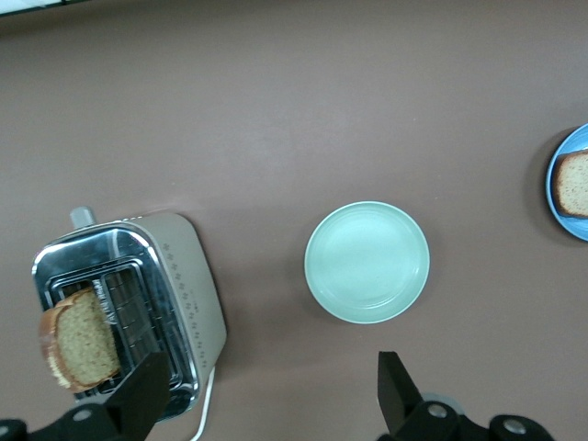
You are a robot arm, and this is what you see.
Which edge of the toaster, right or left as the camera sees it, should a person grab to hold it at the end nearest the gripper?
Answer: right
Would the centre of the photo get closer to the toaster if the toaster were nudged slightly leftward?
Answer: no
